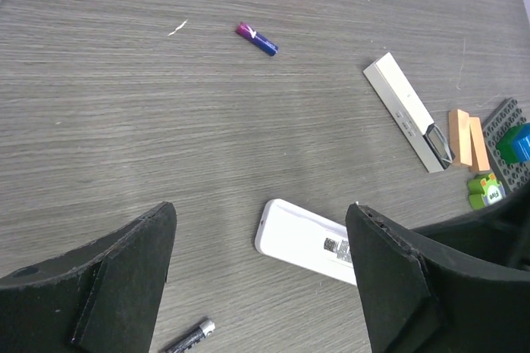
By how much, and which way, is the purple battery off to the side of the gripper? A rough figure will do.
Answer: 0.01 m to the left, roughly.
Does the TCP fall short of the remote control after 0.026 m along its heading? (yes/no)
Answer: yes
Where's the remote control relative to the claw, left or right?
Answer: The answer is right.
